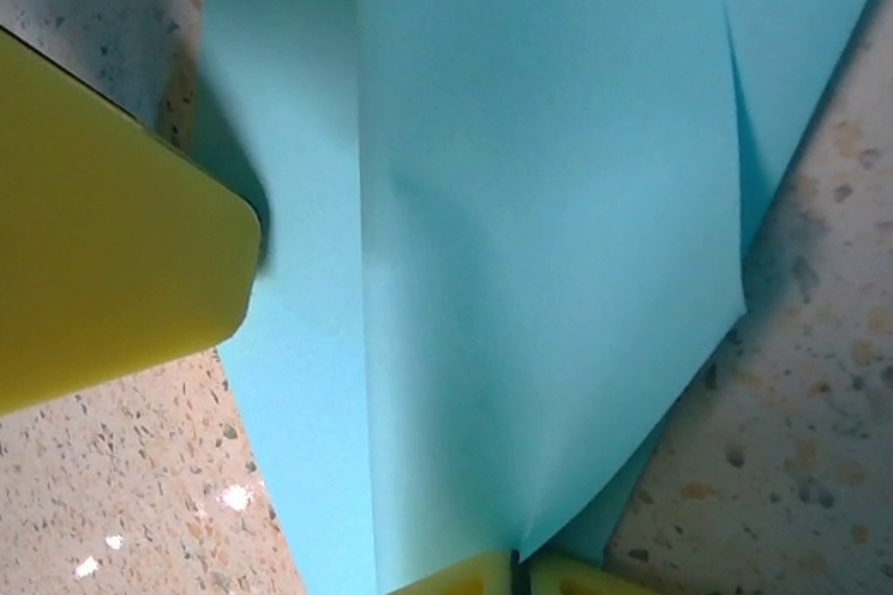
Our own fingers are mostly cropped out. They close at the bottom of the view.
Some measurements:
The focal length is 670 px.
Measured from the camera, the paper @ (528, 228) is 8 cm away.
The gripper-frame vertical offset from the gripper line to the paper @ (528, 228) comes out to 5 cm up.
